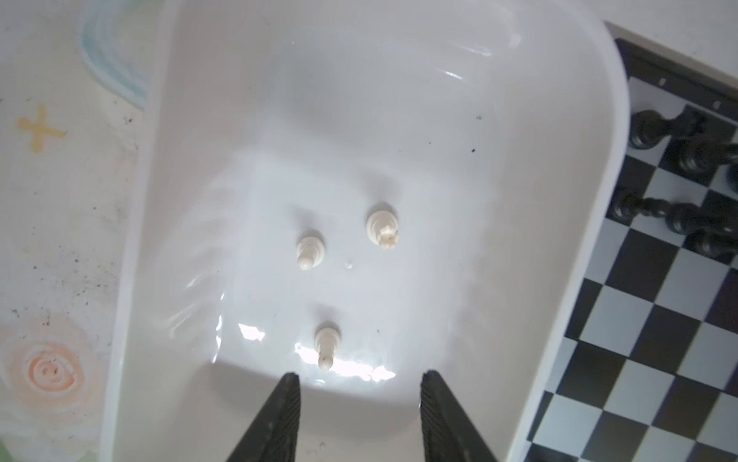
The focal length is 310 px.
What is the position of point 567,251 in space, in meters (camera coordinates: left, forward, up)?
(-0.076, 0.121, -0.007)

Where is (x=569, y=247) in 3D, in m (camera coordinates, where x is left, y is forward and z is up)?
(-0.077, 0.121, -0.006)

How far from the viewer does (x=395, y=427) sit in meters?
0.200

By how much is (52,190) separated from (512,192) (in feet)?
0.820

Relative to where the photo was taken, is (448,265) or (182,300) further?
(448,265)

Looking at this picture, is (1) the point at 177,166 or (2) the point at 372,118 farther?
(2) the point at 372,118

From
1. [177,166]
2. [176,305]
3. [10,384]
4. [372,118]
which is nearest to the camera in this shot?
[177,166]

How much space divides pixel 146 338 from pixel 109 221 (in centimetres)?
8.5

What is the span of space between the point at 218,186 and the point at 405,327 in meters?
0.127

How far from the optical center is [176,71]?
0.334ft

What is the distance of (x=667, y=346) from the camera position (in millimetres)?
183

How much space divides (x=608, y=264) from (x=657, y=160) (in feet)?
0.183

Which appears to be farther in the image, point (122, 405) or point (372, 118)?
point (372, 118)

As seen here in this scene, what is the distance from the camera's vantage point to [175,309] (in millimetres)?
145

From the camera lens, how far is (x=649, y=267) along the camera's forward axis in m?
0.174

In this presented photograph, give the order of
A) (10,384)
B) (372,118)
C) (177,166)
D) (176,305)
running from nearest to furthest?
1. (177,166)
2. (176,305)
3. (372,118)
4. (10,384)

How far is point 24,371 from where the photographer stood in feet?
0.607

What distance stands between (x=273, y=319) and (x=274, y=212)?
5.9 cm

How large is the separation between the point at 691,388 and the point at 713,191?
4.23 inches

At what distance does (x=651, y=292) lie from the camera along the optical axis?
0.579 ft

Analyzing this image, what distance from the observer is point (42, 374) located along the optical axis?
0.186m

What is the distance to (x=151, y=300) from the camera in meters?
0.122

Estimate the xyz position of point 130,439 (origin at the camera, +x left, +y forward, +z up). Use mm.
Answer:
(99, 130, -80)
